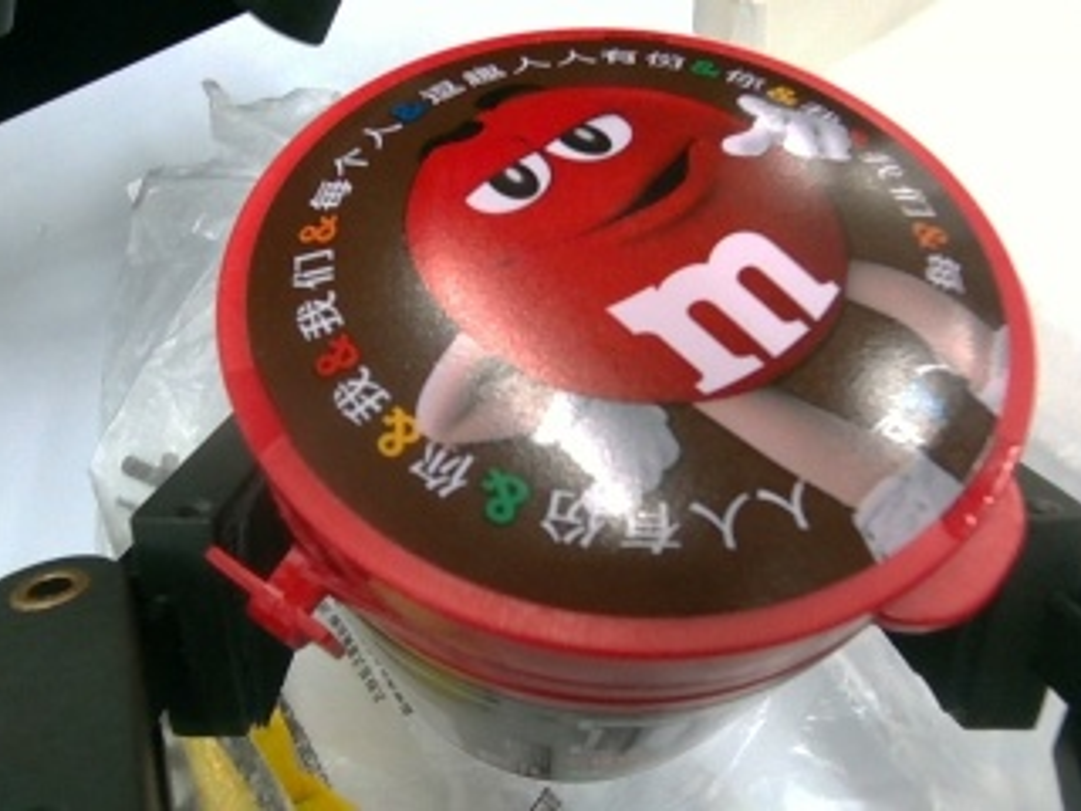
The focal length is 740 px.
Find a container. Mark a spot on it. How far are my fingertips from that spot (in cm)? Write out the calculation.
Where the fingertips would meet: at (593, 447), depth ≈ 11.2 cm
Container: at (630, 342), depth ≈ 6.4 cm
Forward = object depth - fingertip depth = 6.4 - 11.2 = -4.8 cm
Right of the fingertips ≈ -0.1 cm
Down from the fingertips ≈ -1.2 cm
Total distance = √(forward² + right² + down²) = √((-4.8)² + (-0.1)² + (-1.2)²) = 4.9 cm
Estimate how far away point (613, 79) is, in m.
0.084
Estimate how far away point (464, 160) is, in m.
0.076
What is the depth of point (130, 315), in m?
0.257
